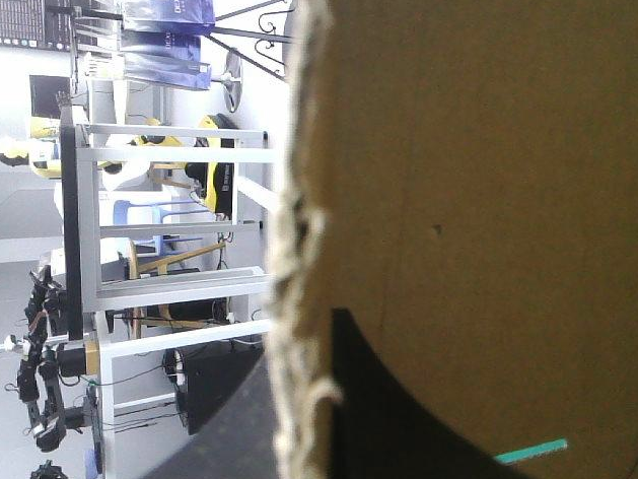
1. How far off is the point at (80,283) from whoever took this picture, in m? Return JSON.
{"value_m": 1.848}
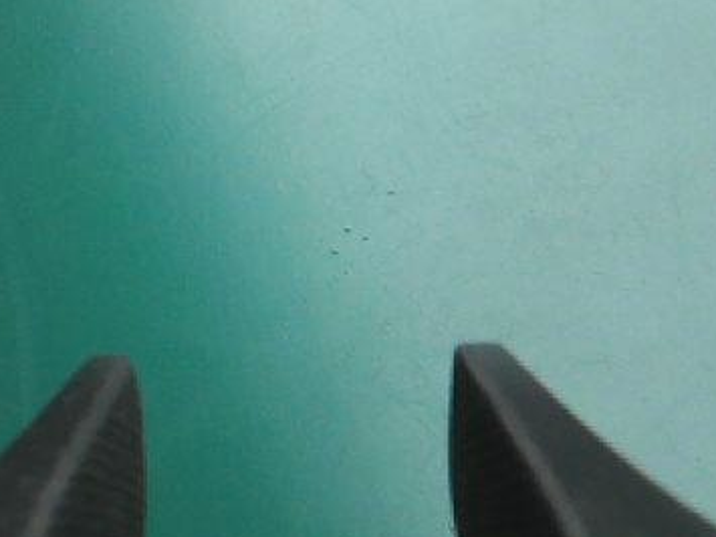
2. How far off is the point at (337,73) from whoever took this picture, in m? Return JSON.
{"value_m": 0.542}
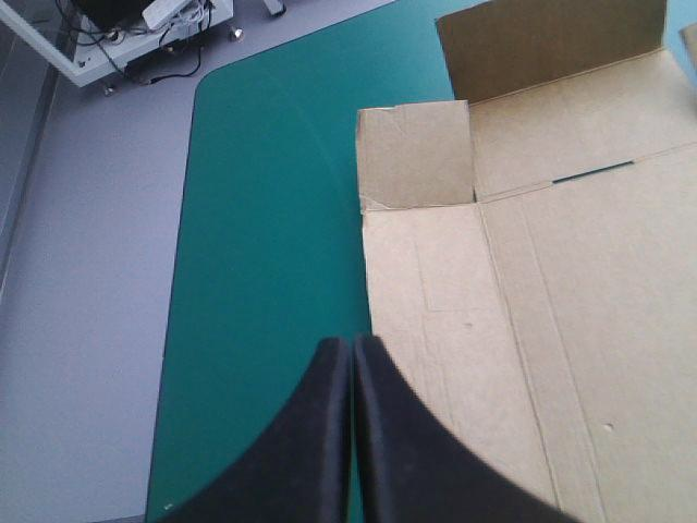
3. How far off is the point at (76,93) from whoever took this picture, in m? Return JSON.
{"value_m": 2.407}
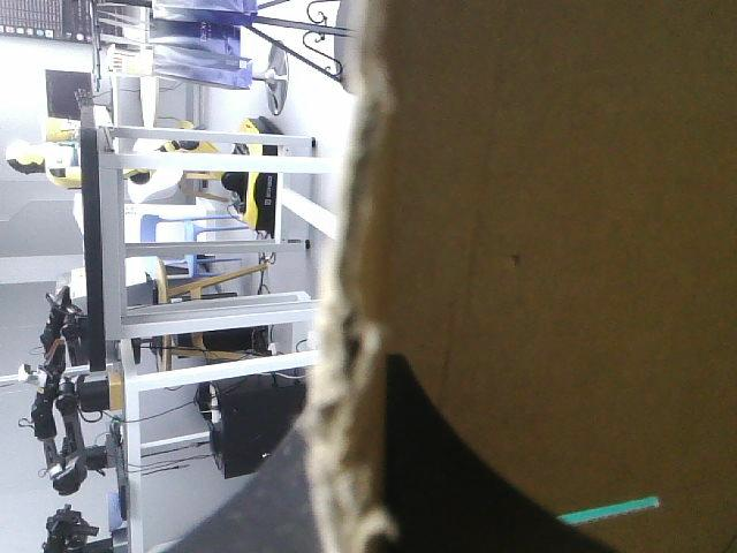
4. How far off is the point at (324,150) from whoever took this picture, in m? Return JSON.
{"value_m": 2.914}
